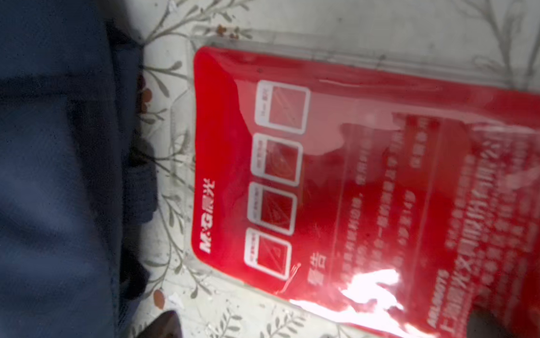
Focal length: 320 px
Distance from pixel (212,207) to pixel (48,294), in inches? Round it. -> 2 inches
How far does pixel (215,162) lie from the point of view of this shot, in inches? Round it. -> 5 inches
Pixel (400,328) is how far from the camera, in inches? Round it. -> 4 inches
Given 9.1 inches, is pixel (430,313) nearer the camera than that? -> yes
